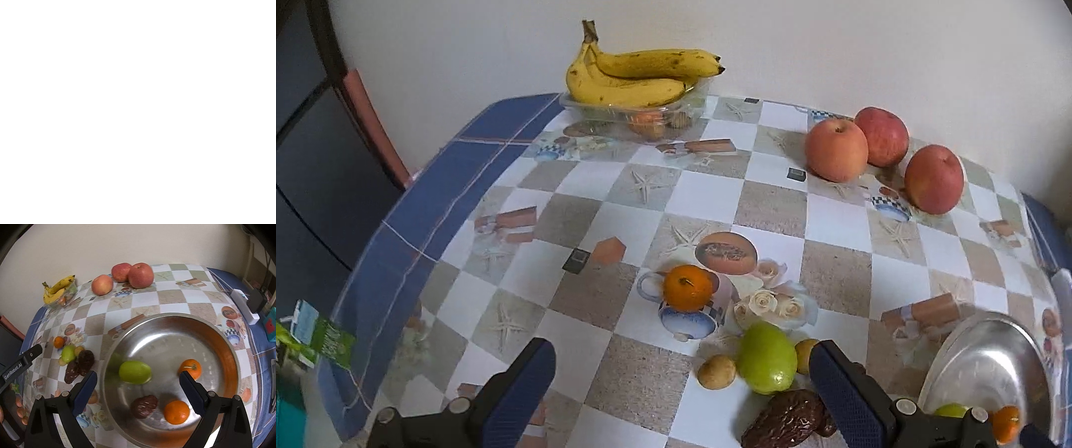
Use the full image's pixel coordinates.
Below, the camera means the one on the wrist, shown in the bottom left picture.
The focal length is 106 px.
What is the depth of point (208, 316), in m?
0.194
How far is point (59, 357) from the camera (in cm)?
24.8
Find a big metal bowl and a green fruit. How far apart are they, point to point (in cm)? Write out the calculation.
Big metal bowl: at (214, 341), depth ≈ 15.8 cm
Green fruit: at (135, 374), depth ≈ 15.3 cm
Gap across the image ≈ 15.3 cm
Depth gap = 15.8 - 15.3 = 0.5 cm
Distance = sqrt(gap across the image^2 + depth gap^2) = sqrt(15.3^2 + 0.5^2) = 15.3 cm
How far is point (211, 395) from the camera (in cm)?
6.3
